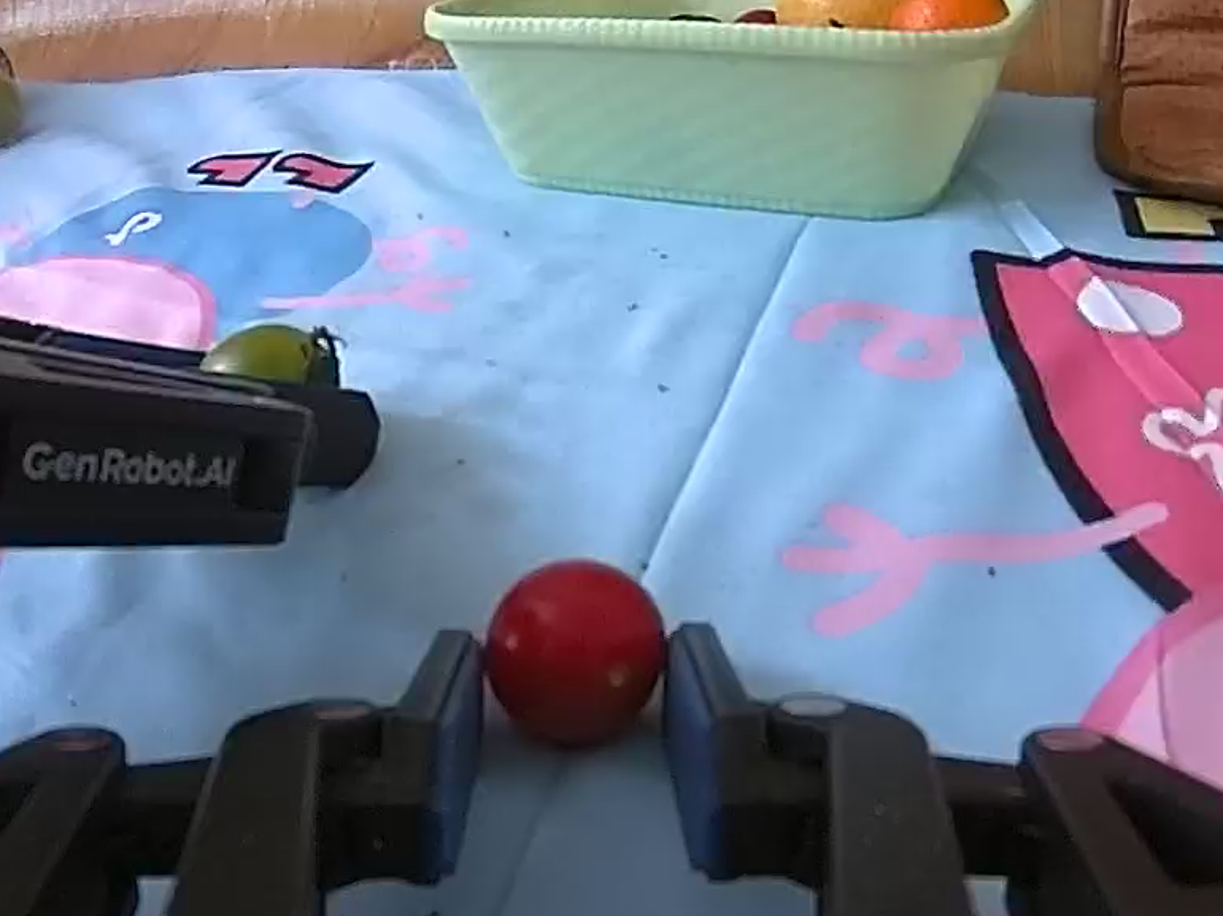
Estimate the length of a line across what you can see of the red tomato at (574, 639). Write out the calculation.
Actual size ≈ 2.4 cm
Edge pixels: (574, 561), (574, 750)
Size in the image = 750 − 561 = 189 px
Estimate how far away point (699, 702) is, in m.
0.110
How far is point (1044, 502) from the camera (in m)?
0.191
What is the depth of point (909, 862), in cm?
7.1
